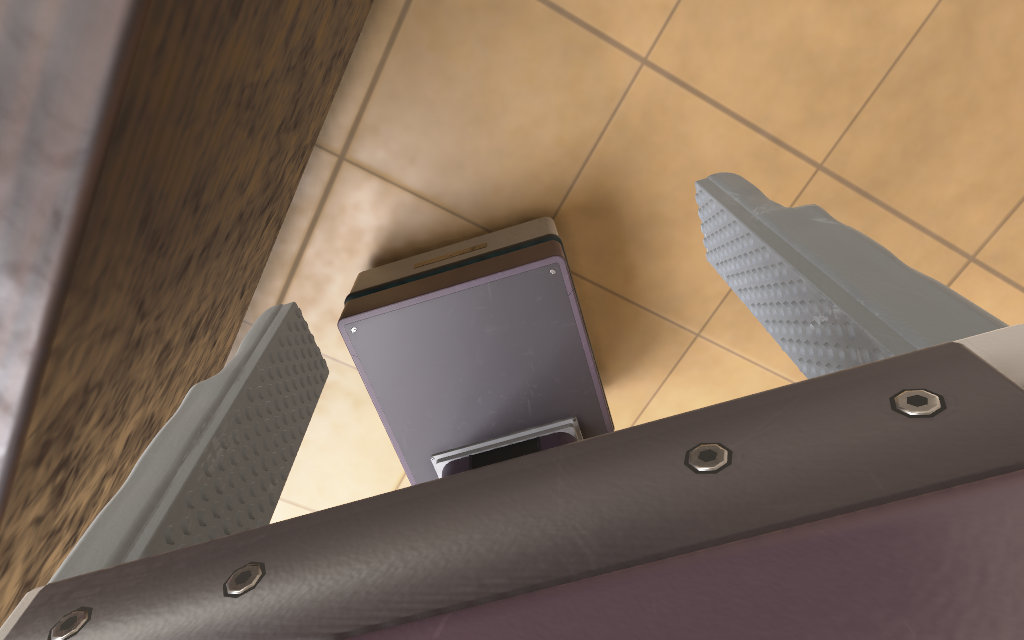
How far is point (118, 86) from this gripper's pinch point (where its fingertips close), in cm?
30.0

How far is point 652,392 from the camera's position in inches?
58.28

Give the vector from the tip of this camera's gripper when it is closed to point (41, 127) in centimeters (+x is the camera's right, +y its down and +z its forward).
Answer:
(-25.5, -9.5, 18.4)

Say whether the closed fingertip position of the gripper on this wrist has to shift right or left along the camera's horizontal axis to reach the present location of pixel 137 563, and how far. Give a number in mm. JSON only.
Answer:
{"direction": "left", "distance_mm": 42}

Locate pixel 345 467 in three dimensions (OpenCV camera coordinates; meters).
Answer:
(-0.379, 0.335, 1.534)

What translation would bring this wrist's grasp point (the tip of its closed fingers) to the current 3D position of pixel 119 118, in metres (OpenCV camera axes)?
(-0.218, -0.103, 0.194)

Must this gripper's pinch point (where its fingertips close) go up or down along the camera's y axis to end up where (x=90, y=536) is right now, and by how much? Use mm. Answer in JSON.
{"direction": "down", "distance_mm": 46}

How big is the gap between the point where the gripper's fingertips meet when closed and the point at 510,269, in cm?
90.0

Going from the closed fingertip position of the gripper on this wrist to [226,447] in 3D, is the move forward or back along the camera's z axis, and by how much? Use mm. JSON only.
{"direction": "back", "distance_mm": 55}

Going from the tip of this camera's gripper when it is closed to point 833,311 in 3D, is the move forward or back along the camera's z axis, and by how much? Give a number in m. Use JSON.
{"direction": "back", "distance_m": 0.079}

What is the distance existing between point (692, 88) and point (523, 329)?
530 mm

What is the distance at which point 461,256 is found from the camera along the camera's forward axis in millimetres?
1198

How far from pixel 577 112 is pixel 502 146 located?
148 millimetres

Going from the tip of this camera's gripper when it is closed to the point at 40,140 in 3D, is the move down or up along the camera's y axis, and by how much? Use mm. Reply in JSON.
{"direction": "up", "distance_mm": 88}

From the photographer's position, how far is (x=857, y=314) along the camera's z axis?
0.101 metres

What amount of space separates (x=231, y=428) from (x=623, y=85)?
1176mm

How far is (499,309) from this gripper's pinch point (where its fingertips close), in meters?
0.925

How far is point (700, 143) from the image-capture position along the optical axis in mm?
1247

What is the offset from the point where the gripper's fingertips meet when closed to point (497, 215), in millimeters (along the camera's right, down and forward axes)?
(-25, -189, 1105)

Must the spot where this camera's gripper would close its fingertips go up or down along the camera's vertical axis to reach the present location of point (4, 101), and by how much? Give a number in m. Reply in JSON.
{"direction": "up", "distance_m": 0.107}
